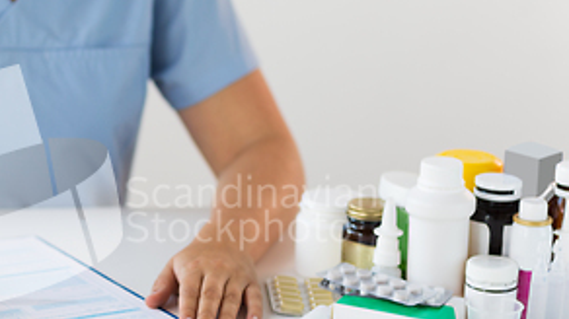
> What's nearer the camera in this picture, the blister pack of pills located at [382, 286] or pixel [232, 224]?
The blister pack of pills located at [382, 286].
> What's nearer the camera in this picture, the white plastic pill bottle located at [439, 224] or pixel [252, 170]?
The white plastic pill bottle located at [439, 224].
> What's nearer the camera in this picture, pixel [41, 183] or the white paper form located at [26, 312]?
The white paper form located at [26, 312].
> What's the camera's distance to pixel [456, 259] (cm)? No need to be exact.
114 cm.
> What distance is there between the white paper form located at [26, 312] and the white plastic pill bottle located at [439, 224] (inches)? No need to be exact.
13 in.
